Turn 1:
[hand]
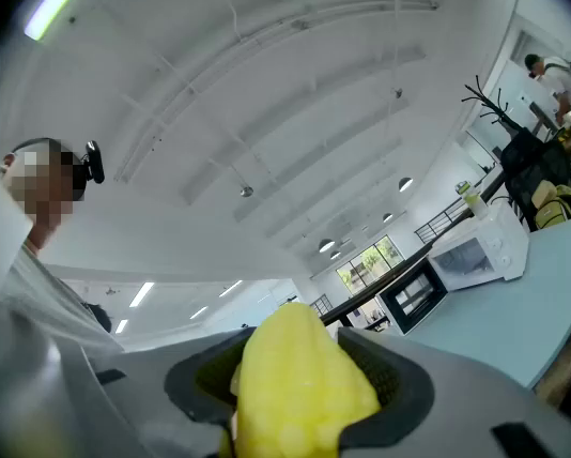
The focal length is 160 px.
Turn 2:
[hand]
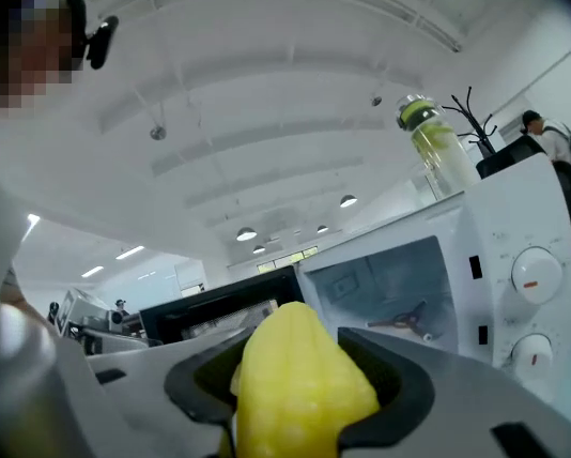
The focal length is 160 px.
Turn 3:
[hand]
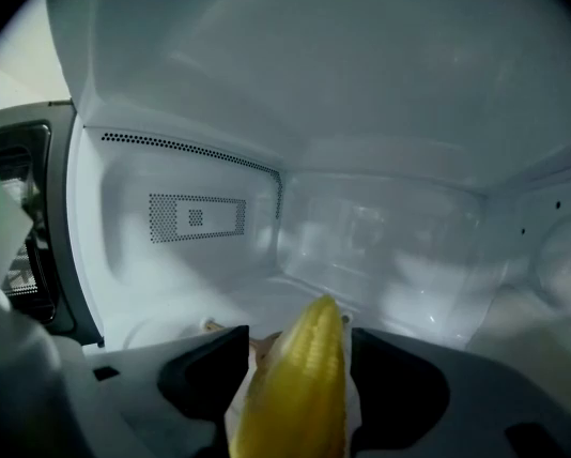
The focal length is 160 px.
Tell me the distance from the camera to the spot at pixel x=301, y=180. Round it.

0.3 m

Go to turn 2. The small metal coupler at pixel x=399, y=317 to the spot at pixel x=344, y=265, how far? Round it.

0.2 m

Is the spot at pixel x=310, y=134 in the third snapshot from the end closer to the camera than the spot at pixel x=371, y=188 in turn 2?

yes

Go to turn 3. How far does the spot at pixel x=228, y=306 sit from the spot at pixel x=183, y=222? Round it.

0.1 m

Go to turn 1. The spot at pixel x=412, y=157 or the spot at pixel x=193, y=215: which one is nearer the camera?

the spot at pixel x=193, y=215

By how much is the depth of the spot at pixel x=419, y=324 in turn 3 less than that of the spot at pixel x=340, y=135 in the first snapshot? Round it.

3.2 m

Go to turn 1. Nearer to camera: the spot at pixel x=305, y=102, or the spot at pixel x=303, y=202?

the spot at pixel x=305, y=102

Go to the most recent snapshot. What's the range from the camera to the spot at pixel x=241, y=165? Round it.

0.2 m

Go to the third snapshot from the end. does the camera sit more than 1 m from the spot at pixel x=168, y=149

yes

